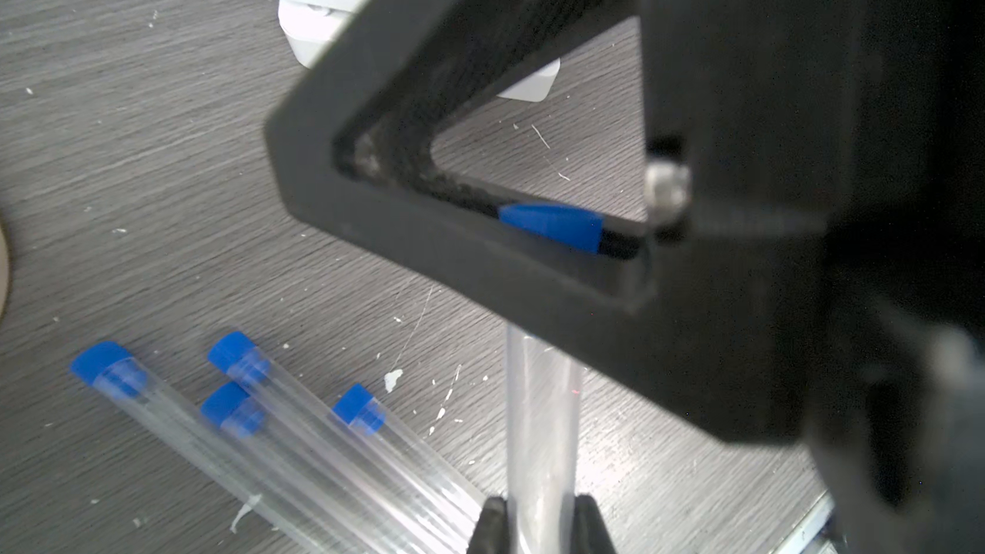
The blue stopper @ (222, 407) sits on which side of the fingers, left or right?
left
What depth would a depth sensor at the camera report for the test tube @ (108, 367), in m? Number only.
0.155
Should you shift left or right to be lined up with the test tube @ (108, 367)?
left
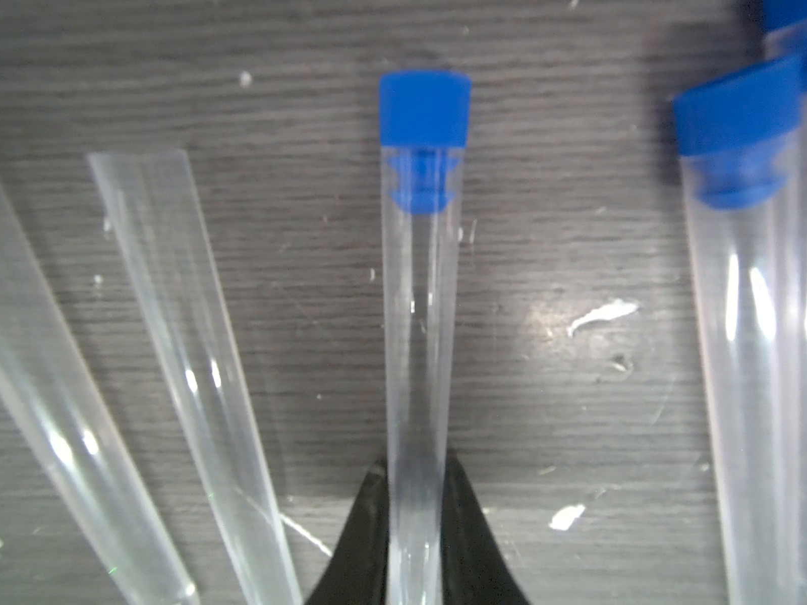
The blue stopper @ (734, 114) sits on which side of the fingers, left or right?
right
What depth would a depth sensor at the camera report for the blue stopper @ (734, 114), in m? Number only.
0.055
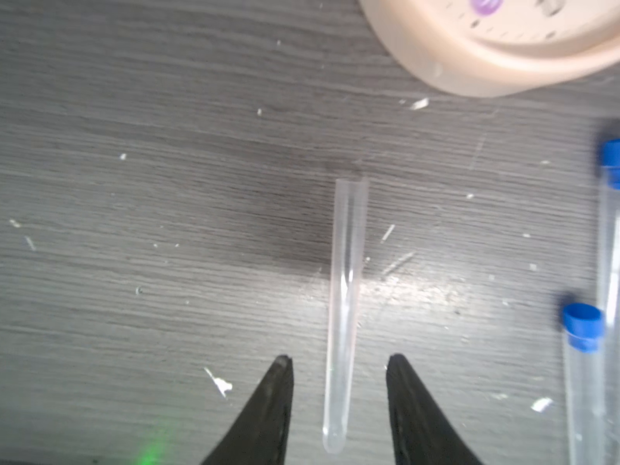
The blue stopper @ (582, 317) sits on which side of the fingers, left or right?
right
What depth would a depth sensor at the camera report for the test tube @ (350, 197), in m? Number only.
0.127
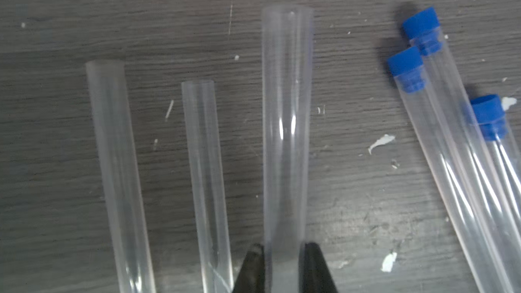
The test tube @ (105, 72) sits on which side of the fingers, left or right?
left
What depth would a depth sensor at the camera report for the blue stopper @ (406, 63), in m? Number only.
0.128
